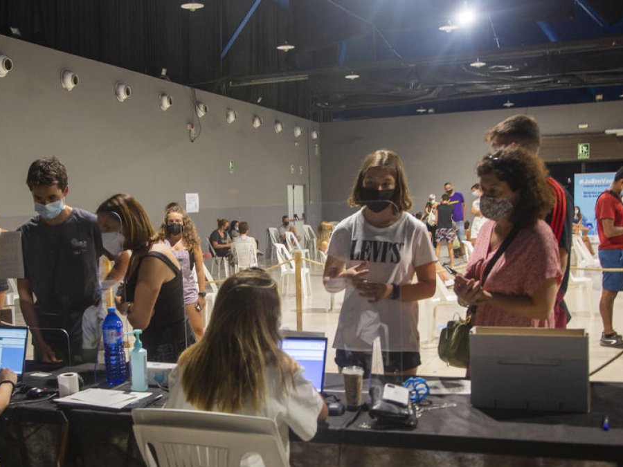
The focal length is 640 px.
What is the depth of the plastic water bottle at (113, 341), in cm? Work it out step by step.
Edges: (111, 306), (117, 385)
Physical span ~ 32.8 cm
Apparent span = sqrt((117 - 111)**2 + (385 - 306)**2) = 79 px
Distance from the camera = focal length * physical span / apparent span = 640 * 32.8 / 79 = 265.7 cm
